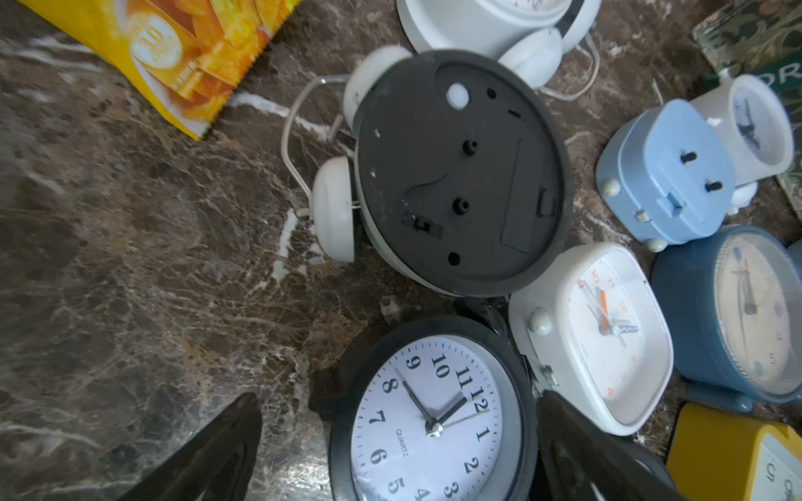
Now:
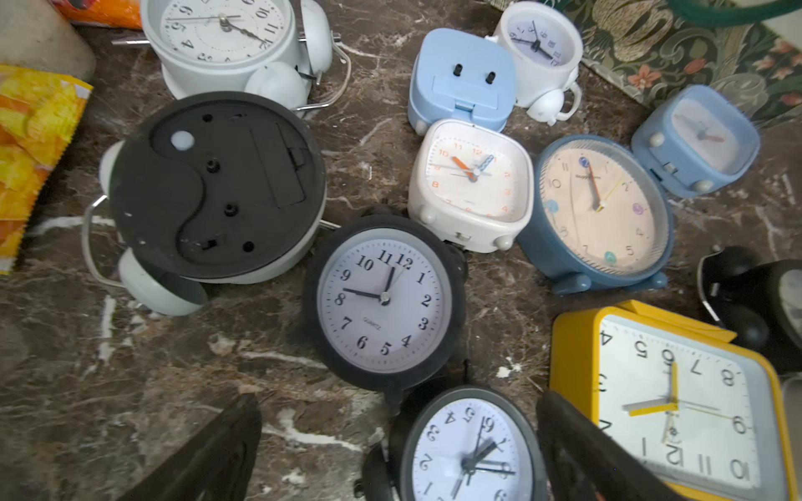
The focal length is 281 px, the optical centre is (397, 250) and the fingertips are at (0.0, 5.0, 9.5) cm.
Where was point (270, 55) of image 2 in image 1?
[552, 16]
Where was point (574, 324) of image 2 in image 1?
[715, 425]
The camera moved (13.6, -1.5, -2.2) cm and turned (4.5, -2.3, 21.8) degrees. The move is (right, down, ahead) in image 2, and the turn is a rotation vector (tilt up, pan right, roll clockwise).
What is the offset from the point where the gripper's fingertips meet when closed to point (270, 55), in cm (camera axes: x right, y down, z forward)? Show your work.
In image 1: (552, 16)
Lens distortion: small
Without the rotation = (552, 16) rotated by (-4.5, 2.3, -21.8) degrees = (466, 8)
Shift in x = 466 - 270 = 196 px
Pixels from centre = 466 - 397 = 69 px
Depth = (focal length * move right - pixels from centre * move ahead) / shift = (281 * 13.6 - 69 * (-2.2)) / 196 = (3821.6 - (-151.8)) / 196 = 3973.4 / 196 = 20.3 cm
Right of the camera ~ -9.2 cm
Down from the camera ~ -13.3 cm
Offset = (right, down, depth) - fingertips = (-9.2, -13.3, 20.3) - (0.0, 5.0, 9.5) = (-9.2, -18.3, 10.8) cm
Is that point where the fingertips would close? no
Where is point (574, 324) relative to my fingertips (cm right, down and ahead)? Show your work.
In image 1: (715, 425)
Lens distortion: small
Without the rotation = (715, 425) rotated by (-4.5, 2.3, -21.8) degrees = (806, 319)
Shift in x = 806 - 574 = 232 px
Pixels from centre = 806 - 397 = 409 px
Depth = (focal length * move right - pixels from centre * move ahead) / shift = (281 * 13.6 - 409 * (-2.2)) / 232 = (3821.6 - (-899.8)) / 232 = 4721.4 / 232 = 20.4 cm
Right of the camera ~ 12.9 cm
Down from the camera ~ 5.0 cm
Offset = (right, down, depth) - fingertips = (12.9, 5.0, 20.4) - (0.0, 5.0, 9.5) = (12.9, 0.0, 10.9) cm
Is that point where the fingertips would close? no
